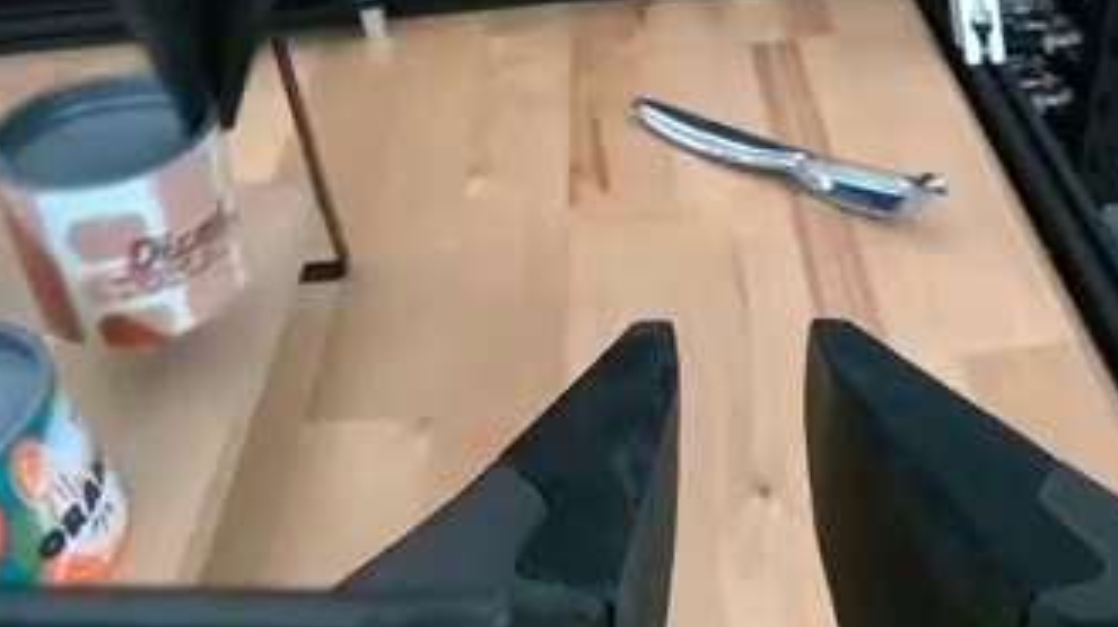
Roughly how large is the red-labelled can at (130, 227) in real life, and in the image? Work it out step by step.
Real span ≈ 7.9 cm
Edge pixels: (81, 86), (168, 336)
Apparent span = √((168 − 81)² + (336 − 86)²) = 265 px
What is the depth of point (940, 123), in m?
0.515
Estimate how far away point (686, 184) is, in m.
0.491
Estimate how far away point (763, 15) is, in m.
0.612
